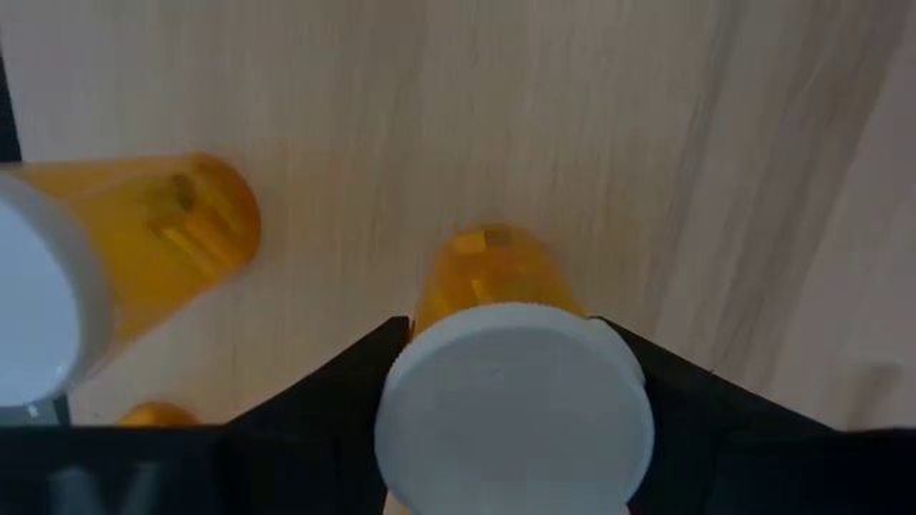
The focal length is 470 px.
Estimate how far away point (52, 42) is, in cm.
12.5
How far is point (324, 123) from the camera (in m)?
0.12
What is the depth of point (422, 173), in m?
0.13
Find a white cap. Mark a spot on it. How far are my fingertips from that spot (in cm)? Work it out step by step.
Where the fingertips would meet: at (504, 342), depth: about 11.0 cm
White cap: at (517, 429), depth: about 7.0 cm
Forward = object depth - fingertip depth = 7.0 - 11.0 = -4.0 cm
Right of the fingertips: about -0.2 cm
Down from the fingertips: about 0.7 cm
Distance = sqrt(forward^2 + right^2 + down^2) = sqrt((-4.0)^2 + (-0.2)^2 + 0.7^2) = 4.1 cm
